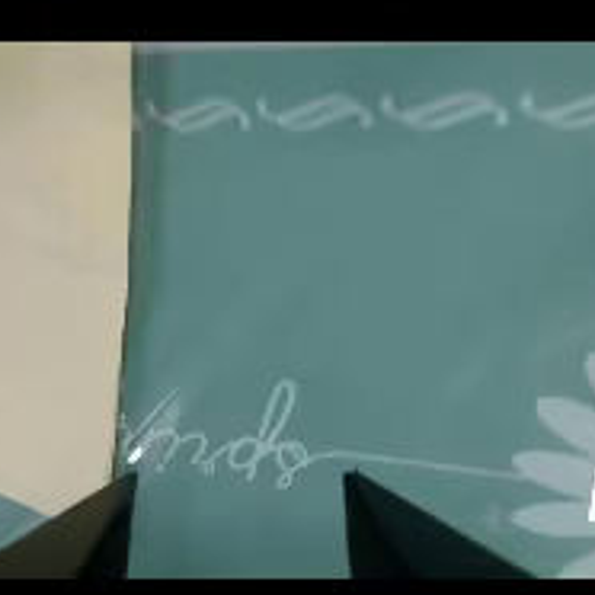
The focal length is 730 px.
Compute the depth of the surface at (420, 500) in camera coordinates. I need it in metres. Estimated at 0.266 metres.
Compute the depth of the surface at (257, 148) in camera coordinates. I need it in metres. Estimated at 0.237 metres.
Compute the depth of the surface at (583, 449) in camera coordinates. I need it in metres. Estimated at 0.244 metres.
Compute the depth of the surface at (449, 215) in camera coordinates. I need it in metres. Estimated at 0.230 metres.
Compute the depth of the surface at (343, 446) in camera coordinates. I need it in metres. Estimated at 0.267 metres.
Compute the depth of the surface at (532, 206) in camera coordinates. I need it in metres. Estimated at 0.224 metres.
